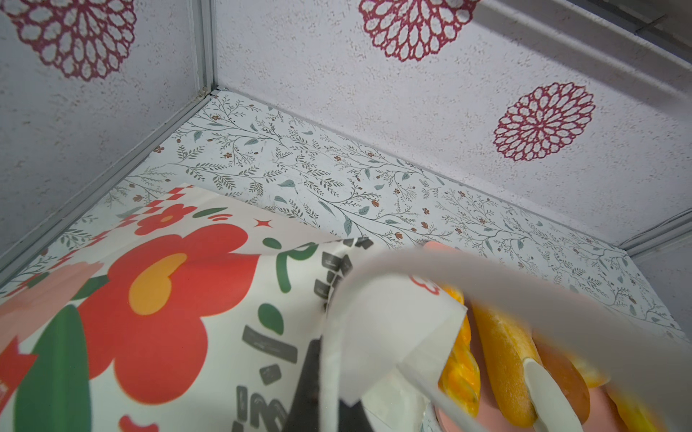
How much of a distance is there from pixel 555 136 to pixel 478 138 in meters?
0.154

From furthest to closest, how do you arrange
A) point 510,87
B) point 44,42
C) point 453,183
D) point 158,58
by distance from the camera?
point 453,183 > point 510,87 > point 158,58 > point 44,42

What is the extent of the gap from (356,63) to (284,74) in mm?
166

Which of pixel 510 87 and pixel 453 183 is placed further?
pixel 453 183

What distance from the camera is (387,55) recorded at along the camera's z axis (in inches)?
19.54

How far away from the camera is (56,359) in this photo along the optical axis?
0.389 feet

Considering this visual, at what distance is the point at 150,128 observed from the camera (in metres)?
0.474

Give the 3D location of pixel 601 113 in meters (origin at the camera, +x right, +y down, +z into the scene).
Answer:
(0.557, -0.190, 0.490)

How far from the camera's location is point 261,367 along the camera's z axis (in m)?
0.121

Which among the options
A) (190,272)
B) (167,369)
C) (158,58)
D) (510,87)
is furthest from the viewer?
(510,87)

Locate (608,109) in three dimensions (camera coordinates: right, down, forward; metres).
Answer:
(0.564, -0.195, 0.484)

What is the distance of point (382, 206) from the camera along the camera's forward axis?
0.478 metres

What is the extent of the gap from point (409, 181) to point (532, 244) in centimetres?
30.4

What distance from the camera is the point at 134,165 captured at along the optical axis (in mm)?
372

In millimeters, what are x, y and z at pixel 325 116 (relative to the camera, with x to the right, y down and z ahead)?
(-2, -228, 608)

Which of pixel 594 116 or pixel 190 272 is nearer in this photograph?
pixel 190 272

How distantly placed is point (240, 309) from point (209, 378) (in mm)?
32

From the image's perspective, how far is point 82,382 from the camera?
113 millimetres

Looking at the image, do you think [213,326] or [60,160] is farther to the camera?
[60,160]

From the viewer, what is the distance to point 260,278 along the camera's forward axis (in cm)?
14.2

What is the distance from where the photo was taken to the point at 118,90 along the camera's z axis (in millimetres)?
384

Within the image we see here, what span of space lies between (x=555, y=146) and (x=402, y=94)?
369 millimetres

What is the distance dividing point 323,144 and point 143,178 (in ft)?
1.096
